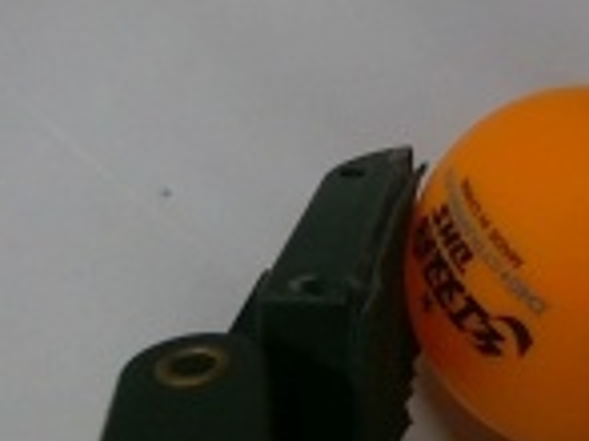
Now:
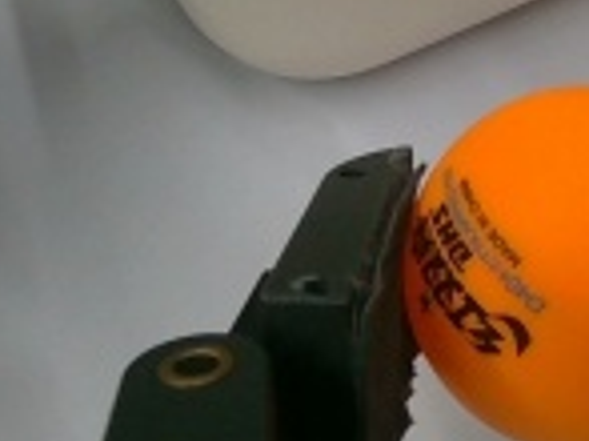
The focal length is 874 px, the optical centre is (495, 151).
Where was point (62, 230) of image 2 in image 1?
out of view
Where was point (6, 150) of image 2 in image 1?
out of view
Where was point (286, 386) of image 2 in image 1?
on the gripper
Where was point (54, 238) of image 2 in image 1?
out of view
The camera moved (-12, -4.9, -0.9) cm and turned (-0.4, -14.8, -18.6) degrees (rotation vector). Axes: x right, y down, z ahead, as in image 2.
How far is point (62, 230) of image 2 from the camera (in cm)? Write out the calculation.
In image 1: out of view, so can't triangulate
Estimated depth ≈ 18.5 cm
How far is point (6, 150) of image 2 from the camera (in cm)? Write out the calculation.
In image 1: out of view, so can't triangulate
Estimated depth ≈ 19.8 cm
